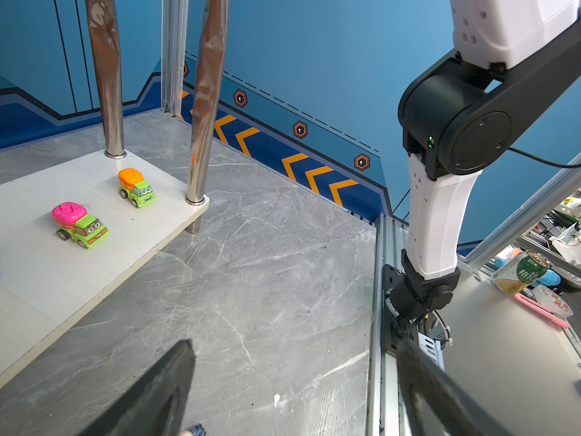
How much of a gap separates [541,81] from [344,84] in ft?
1.586

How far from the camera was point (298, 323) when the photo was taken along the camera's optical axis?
39.6 centimetres

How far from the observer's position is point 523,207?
58.7 centimetres

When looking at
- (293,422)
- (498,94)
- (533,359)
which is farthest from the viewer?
(533,359)

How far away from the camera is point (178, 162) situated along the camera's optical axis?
57.6 cm

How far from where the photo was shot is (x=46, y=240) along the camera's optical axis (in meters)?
0.286

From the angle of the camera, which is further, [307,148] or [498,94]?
[307,148]

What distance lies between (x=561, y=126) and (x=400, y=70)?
348 millimetres

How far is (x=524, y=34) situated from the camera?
17.0 centimetres

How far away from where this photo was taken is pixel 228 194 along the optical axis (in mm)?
557

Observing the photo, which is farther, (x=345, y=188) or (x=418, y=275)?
(x=345, y=188)

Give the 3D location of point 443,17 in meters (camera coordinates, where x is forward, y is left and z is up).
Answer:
(0.486, -0.315, 0.384)

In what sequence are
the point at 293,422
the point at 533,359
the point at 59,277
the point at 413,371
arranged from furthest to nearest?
the point at 533,359 > the point at 293,422 > the point at 59,277 > the point at 413,371

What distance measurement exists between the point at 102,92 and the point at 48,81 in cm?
24.3

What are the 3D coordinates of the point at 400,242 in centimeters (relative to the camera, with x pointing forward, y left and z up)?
(66.4, -30.3, -6.3)

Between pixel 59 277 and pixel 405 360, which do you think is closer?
pixel 405 360

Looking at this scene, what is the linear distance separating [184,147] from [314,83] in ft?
1.205

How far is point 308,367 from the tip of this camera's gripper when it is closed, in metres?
0.301

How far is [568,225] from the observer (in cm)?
100.0

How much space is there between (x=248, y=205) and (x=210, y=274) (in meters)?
0.192

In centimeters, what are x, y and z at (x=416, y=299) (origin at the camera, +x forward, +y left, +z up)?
(42.7, -22.3, -13.4)

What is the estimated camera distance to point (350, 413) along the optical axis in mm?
331

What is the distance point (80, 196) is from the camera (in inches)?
13.45

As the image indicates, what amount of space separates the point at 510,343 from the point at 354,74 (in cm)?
67.5

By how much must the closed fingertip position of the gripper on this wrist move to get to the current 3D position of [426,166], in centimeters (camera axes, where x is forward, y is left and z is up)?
(15.5, -14.0, 10.0)

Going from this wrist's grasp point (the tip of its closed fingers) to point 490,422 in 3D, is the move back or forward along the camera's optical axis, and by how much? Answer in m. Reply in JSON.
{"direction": "back", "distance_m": 0.037}

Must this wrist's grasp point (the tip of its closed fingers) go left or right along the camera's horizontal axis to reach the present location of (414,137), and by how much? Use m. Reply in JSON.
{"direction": "right", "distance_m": 0.132}
